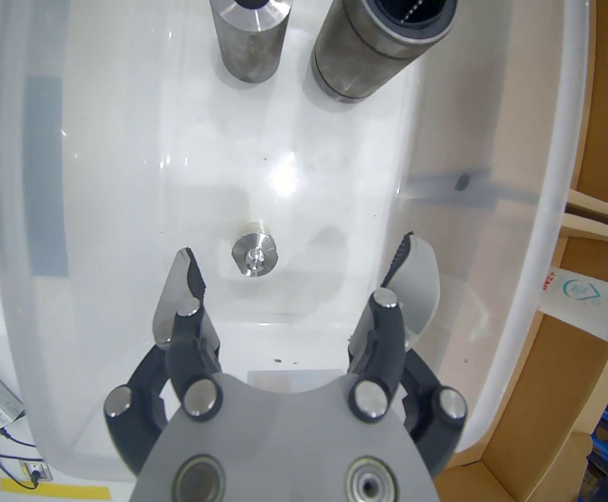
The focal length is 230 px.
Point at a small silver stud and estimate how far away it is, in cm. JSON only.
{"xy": [255, 255], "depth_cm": 11.8}
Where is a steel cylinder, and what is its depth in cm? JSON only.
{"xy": [248, 38], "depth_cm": 10.3}
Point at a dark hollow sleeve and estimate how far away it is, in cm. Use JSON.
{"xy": [374, 47], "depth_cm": 9.5}
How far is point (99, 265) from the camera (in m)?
0.152
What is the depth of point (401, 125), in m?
0.166
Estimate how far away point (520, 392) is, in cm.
24.4
